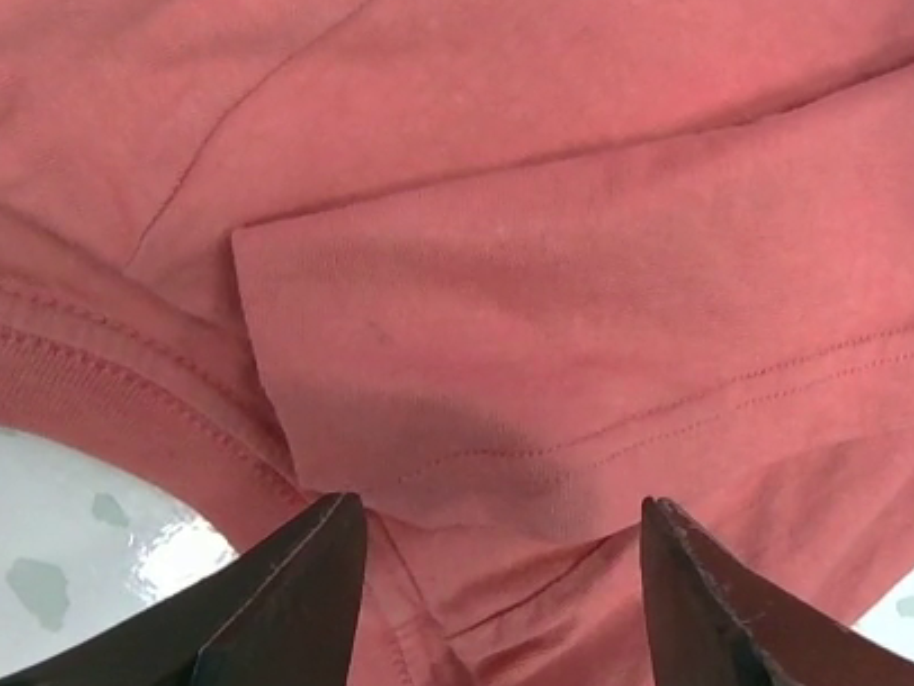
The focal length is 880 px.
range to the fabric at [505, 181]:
18.0 centimeters.
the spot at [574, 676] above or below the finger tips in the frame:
Below.
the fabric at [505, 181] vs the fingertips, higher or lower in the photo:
Higher.
